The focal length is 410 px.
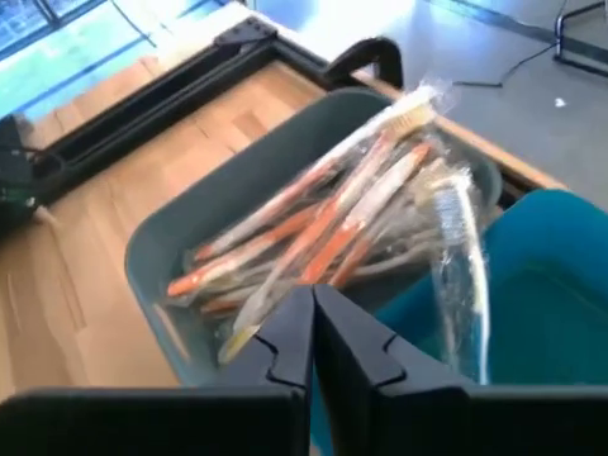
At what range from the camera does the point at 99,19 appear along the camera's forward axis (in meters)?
2.807

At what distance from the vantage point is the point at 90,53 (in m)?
2.535

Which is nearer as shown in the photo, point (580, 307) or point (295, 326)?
point (295, 326)

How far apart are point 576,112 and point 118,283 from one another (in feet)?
5.155

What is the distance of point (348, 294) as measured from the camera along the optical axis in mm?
259

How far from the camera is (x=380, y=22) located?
197.1 cm

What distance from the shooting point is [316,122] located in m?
0.294

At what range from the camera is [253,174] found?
0.932 ft

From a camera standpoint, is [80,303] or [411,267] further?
[80,303]

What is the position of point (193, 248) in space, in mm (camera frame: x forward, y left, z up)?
(282, 78, -14)

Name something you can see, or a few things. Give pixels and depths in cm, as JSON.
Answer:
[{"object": "blue bin", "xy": [587, 291], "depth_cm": 24.9}, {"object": "grey bin", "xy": [157, 259], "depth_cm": 26.6}]

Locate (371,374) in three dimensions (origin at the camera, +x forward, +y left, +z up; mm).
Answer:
(62, -10, -22)

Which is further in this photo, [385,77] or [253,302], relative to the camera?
[385,77]

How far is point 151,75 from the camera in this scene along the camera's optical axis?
1.641 feet

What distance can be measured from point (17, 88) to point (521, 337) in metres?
3.163

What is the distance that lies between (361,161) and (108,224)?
26.0cm

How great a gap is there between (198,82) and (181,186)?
5.66 inches

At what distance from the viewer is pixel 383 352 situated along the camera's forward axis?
6.8cm
